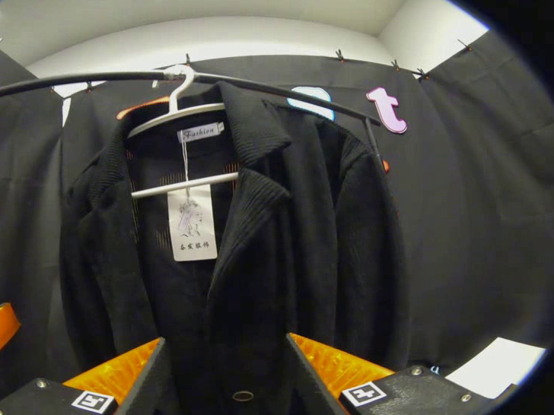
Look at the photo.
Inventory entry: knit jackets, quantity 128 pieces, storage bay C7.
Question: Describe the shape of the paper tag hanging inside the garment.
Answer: The tag is a tall, narrow rectangle.

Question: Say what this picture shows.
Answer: A black jacket with a tag hangs from a white hanger on a dark rail in front of black fabric, with two orange gripper fingers at the bottom of the view.

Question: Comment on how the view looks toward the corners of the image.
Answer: The wide-angle view is distorted, with dark, blurred vignetting at the right-hand corners.

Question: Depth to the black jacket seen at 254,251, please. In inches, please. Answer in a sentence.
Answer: The black jacket seen at 254,251 appears at a camera distance of 7.7 inches.

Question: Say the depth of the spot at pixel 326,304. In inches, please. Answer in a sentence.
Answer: The distance between the lens and the spot at pixel 326,304 is 7.5 inches.

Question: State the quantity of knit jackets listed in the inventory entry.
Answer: 128 pieces

